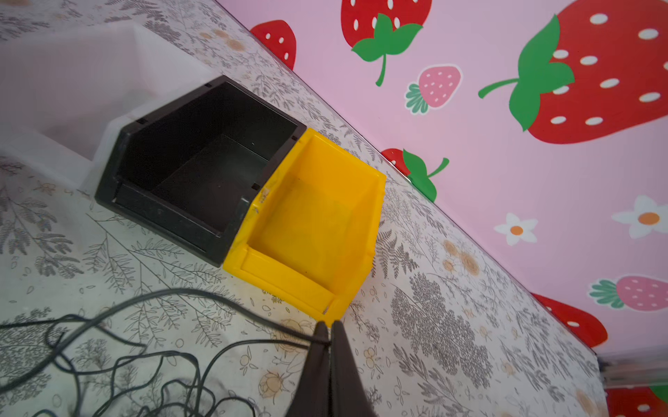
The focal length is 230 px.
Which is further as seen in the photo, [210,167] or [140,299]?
[210,167]

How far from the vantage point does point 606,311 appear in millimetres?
401

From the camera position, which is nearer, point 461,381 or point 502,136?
point 461,381

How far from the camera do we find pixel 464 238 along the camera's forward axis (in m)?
0.441

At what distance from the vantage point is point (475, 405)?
268 millimetres

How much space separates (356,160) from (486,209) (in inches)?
11.98

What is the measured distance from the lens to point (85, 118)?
271mm

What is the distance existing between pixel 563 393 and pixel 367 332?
0.315 m

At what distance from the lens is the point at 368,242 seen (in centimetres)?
23.6

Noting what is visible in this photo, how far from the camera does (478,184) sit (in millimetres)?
436

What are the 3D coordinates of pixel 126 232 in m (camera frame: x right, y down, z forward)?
(-0.196, 0.027, 0.225)

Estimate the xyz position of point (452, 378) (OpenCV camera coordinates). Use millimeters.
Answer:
(143, 193, 274)

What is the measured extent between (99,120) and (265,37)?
435 mm

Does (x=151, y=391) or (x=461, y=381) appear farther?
(x=461, y=381)

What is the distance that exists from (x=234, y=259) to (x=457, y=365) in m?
0.289

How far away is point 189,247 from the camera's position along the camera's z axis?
0.685 ft

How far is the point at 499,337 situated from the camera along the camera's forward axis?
33.8 cm

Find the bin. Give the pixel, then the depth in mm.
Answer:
(281, 277), 219 mm
